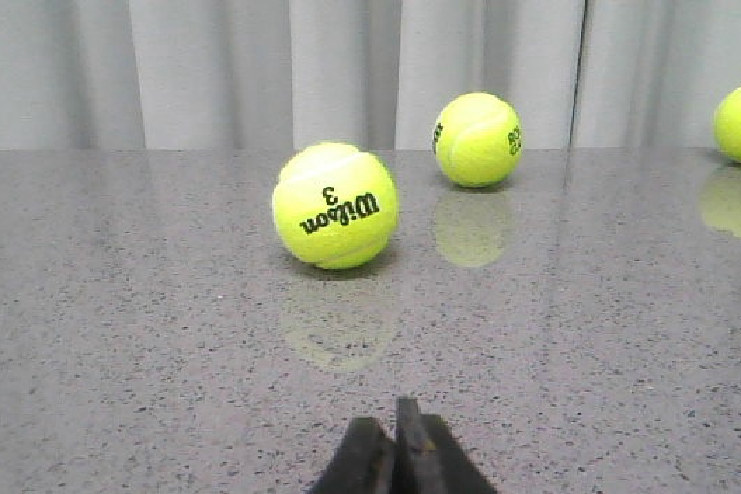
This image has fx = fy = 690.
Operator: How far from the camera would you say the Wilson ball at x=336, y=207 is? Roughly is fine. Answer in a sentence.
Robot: Looking through the camera, the Wilson ball at x=336, y=207 is about 36 cm away.
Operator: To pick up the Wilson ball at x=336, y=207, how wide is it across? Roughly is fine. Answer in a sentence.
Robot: The Wilson ball at x=336, y=207 measures 7 cm across.
